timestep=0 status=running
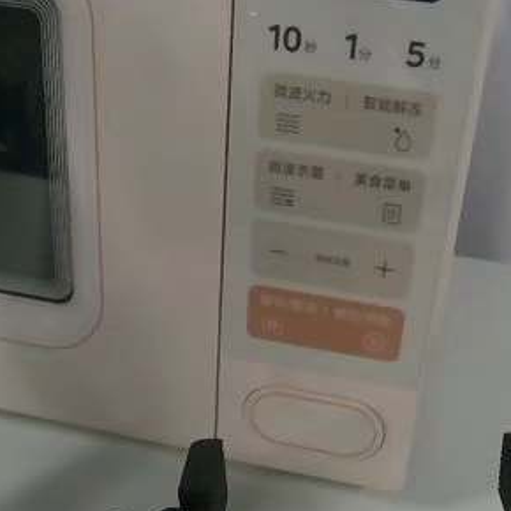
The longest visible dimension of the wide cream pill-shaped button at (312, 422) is 0.057 m.
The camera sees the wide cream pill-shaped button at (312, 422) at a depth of 0.281 m.
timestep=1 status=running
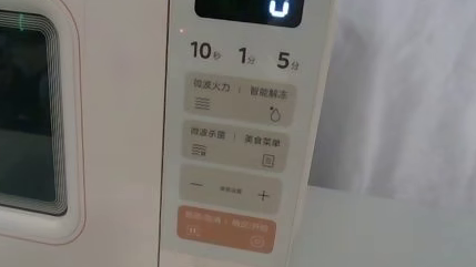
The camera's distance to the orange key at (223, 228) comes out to 0.262 m.
